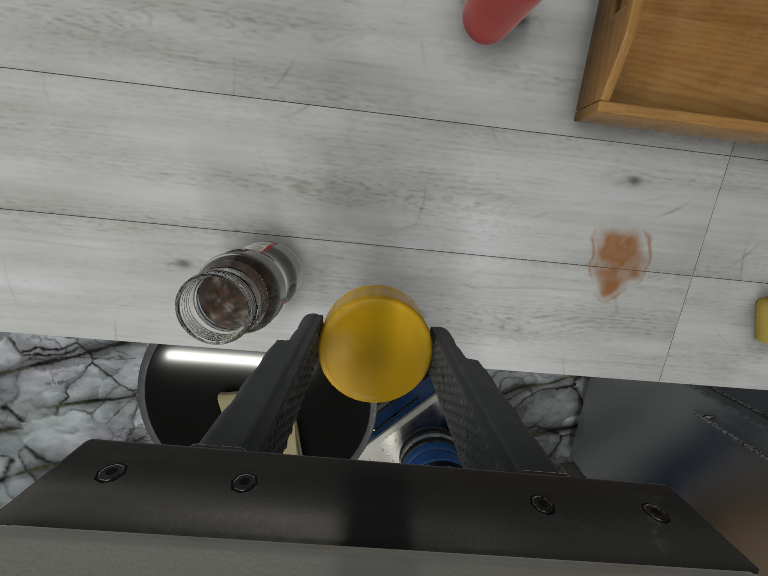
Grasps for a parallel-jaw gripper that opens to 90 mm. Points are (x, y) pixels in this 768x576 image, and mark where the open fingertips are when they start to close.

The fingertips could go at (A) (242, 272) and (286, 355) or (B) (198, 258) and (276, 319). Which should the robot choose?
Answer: B

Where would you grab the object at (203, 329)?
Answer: [[203, 258], [262, 334]]

